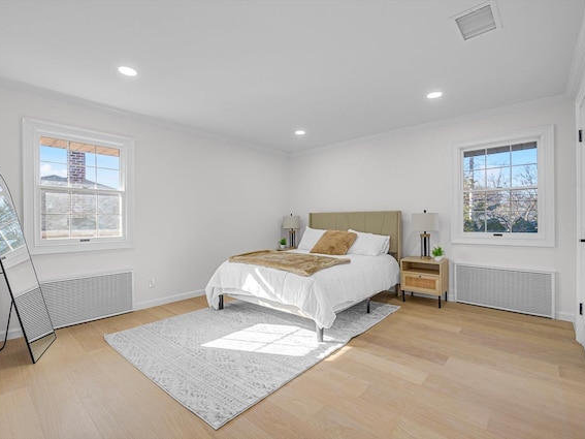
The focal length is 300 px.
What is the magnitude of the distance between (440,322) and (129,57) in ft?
13.6

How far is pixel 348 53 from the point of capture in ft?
8.39

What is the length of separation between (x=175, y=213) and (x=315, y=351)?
2.88 meters

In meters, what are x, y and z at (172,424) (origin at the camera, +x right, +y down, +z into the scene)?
(-0.72, 1.23, 1.78)

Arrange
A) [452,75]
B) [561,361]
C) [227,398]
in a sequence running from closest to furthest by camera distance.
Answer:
[227,398]
[561,361]
[452,75]

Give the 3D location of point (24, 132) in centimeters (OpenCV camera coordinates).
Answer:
(-283, -91, 313)

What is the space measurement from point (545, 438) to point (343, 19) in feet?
9.36

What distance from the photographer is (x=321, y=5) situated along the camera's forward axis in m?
1.99

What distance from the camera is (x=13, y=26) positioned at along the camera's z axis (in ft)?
7.09

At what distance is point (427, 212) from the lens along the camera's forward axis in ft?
14.8

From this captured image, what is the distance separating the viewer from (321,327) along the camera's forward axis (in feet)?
9.47

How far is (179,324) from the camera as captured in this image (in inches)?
133

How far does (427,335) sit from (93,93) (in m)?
4.45

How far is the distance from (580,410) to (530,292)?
2123 millimetres

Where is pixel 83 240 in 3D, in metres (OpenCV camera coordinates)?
(-2.50, 0.25, 3.54)

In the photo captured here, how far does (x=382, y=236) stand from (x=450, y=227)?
37.7 inches

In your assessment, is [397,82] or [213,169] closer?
[397,82]

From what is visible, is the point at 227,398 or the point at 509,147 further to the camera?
the point at 509,147

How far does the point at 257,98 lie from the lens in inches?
138

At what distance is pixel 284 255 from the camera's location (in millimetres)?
4085

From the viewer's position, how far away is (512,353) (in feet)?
8.75

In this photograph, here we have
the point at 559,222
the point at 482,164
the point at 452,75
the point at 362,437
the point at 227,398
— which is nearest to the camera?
the point at 362,437

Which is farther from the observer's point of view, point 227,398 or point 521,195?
point 521,195
